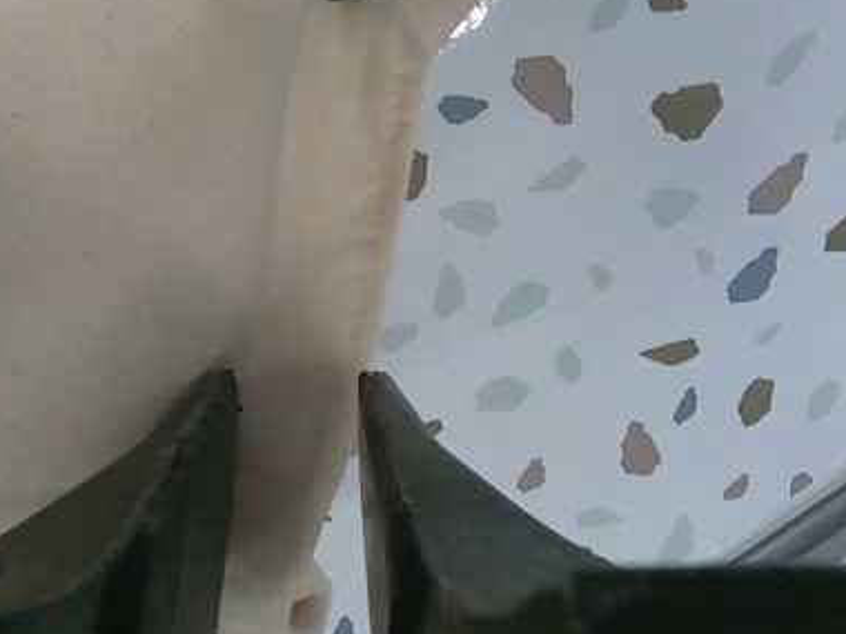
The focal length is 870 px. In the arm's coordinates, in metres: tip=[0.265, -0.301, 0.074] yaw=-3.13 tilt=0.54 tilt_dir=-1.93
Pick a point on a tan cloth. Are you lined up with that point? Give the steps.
Tan cloth: pixel (7, 127)
Where the gripper would land: (282, 340)
Offset right in the picture ≈ -0.043 m
Offset up in the picture ≈ 0.045 m
Picture right, in the arm's axes = (cos(yaw), sin(yaw)) = (cos(-3.13), sin(-3.13)) = (-1.000, -0.012)
Picture up, in the arm's axes = (-sin(yaw), cos(yaw)) = (0.012, -1.000)
Move = offset right × picture right + offset up × picture up = -0.043 × (-1.000, -0.012) + 0.045 × (0.012, -1.000) = (0.044, -0.044) m
Target = tip + move = (0.265, -0.301) + (0.044, -0.044) = (0.309, -0.345) m
Length of the move = √(0.044² + (-0.044)²) = 0.062 m
Lined up (within 0.02 m)? 0.062 ≥ 0.02, so no
